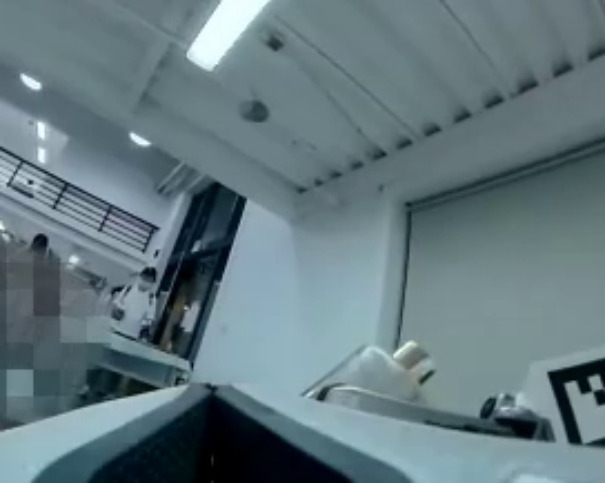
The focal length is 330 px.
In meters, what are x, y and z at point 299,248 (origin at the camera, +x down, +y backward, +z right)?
(0.067, -3.402, -0.029)

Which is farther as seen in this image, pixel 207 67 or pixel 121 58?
pixel 121 58

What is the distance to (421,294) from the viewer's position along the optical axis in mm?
2495

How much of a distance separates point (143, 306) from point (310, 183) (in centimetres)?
224.9

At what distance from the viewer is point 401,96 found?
2.248 m

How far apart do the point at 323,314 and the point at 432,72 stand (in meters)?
1.931

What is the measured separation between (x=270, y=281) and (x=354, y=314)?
1.231 m

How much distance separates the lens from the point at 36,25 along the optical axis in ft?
5.978

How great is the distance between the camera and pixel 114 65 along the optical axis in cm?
222.8

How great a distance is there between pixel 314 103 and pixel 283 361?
2121 millimetres

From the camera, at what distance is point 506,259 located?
214.7cm

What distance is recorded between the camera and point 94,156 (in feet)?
15.618

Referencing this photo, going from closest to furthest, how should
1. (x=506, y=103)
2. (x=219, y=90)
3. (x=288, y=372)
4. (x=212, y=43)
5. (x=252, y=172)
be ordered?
(x=212, y=43) < (x=506, y=103) < (x=219, y=90) < (x=288, y=372) < (x=252, y=172)

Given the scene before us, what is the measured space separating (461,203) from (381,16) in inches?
57.44

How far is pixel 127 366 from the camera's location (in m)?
2.984

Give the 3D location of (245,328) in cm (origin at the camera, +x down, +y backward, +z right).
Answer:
(92.6, -348.2, -57.4)

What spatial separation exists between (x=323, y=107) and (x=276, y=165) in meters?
0.913

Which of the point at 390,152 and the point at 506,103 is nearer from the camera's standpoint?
the point at 506,103

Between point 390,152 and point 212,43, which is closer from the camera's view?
point 212,43

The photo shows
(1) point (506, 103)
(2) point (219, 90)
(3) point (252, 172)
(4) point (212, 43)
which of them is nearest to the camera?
(4) point (212, 43)

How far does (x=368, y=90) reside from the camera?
223.7 cm

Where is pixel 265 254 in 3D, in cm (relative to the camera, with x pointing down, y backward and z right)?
(15.2, -378.5, -40.5)

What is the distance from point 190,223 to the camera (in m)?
5.668
